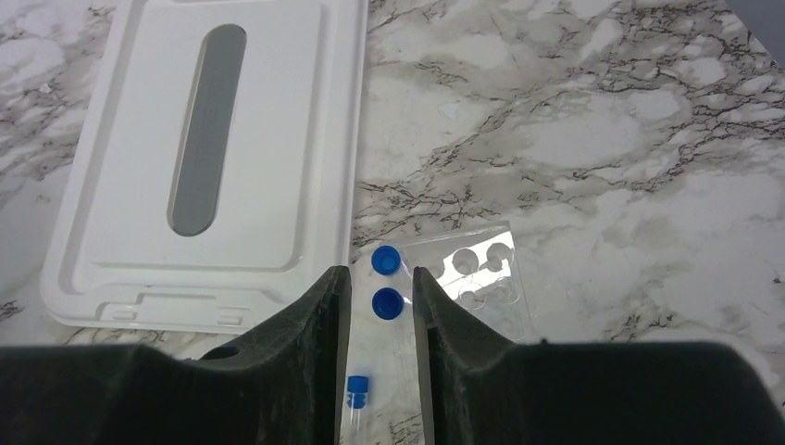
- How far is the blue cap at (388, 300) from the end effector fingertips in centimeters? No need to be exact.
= 2
